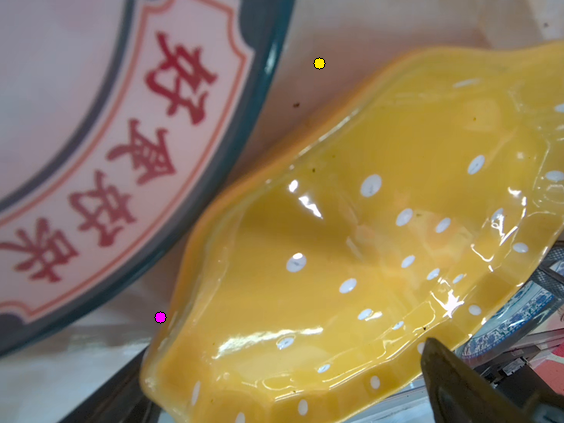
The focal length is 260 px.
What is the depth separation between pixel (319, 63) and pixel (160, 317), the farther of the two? 31 mm
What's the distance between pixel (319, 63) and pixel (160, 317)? 98 mm
